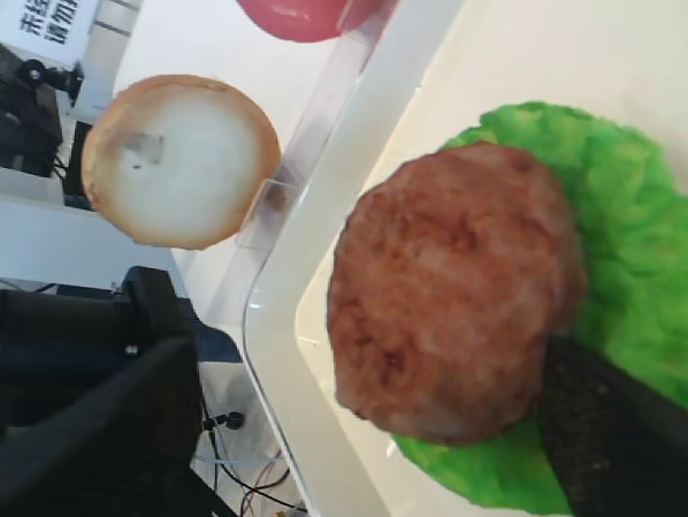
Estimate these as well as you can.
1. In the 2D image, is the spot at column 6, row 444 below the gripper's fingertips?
Yes.
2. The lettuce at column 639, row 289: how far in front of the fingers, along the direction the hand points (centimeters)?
Approx. 2.3 cm.
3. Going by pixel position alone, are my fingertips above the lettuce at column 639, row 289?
No.
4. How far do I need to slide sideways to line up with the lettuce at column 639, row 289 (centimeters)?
Right: 6.7 cm.
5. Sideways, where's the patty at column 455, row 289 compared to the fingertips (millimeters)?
Right: 21 mm.
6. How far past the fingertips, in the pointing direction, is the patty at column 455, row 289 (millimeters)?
Approx. 19 mm.
